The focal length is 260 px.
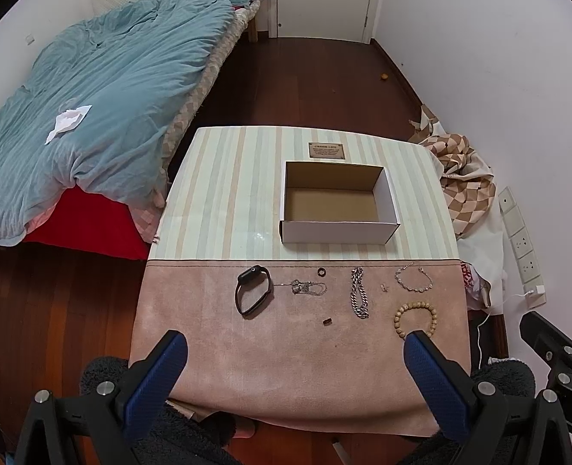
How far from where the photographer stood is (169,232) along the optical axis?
0.45m

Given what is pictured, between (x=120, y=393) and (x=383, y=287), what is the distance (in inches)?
15.69

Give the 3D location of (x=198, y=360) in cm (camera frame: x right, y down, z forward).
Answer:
(-13.1, 18.6, 34.0)

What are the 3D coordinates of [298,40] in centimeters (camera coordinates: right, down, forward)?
(9.8, -175.4, 192.9)

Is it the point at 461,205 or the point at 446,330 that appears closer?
the point at 446,330

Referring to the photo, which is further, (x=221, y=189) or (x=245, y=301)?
(x=221, y=189)

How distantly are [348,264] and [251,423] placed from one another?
1.828ft

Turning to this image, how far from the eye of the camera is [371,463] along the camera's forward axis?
554mm

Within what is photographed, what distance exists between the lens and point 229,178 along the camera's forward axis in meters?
0.51

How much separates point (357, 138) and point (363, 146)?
29mm

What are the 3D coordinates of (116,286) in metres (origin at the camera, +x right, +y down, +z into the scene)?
(-0.651, 0.191, 0.844)

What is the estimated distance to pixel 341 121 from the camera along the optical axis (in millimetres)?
1293

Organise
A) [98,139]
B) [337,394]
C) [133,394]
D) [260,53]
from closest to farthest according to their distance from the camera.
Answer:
1. [133,394]
2. [337,394]
3. [98,139]
4. [260,53]

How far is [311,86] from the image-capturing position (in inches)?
57.91

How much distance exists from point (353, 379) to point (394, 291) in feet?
0.51

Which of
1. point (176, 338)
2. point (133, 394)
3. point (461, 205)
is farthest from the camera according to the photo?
point (461, 205)

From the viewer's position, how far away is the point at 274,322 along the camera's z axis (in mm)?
372

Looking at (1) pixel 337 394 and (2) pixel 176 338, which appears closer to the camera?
(2) pixel 176 338

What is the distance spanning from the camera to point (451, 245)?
437 mm

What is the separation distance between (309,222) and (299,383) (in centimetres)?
23.1

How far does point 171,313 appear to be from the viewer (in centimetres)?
37.4

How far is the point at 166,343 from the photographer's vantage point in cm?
9.3

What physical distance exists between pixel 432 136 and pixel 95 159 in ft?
3.57
